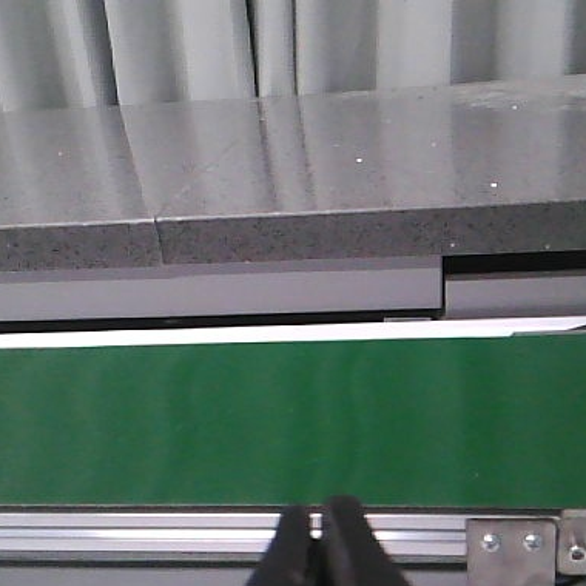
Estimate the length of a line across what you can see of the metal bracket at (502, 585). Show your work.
Physical size ≈ 3.2 cm
Endpoints: (469, 585), (554, 585)
Apparent size = 554 - 469 = 85 px
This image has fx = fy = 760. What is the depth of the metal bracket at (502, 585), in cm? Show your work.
Distance from the camera = focal length × physical size / apparent size = 760 × 3.2 / 85 = 28.6 cm
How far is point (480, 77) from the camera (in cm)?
113.9
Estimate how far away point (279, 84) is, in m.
1.134
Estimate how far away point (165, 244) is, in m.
0.598
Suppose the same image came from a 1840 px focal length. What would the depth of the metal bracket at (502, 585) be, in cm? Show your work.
Distance from the camera = focal length × physical size / apparent size = 1840 × 3.2 / 85 = 69.3 cm
